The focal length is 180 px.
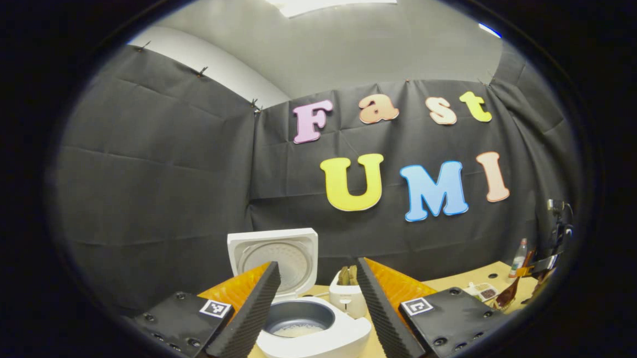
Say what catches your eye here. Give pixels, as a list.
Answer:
- open rice cooker (314, 332)

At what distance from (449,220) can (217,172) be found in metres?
1.34

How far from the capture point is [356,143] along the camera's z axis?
3.277ft

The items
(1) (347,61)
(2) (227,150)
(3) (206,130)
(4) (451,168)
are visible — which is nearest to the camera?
(4) (451,168)

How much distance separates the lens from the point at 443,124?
30.19 inches

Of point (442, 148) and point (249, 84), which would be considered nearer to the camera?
point (442, 148)

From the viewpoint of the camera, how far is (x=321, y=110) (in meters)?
1.17

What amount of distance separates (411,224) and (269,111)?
4.621ft

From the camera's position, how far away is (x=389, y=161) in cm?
89.0

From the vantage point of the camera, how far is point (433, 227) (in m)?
0.71

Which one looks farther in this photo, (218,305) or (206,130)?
(206,130)

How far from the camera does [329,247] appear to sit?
91.1 cm

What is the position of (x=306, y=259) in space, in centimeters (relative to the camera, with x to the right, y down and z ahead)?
(-3.5, 27.9, 48.6)

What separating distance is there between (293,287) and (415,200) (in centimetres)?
71.0

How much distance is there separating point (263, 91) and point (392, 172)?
97.77 inches

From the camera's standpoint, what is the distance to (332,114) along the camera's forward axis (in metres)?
1.12

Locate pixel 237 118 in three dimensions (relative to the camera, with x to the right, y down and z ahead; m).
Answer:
(-0.626, -0.538, 1.184)

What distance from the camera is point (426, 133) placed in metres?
0.81
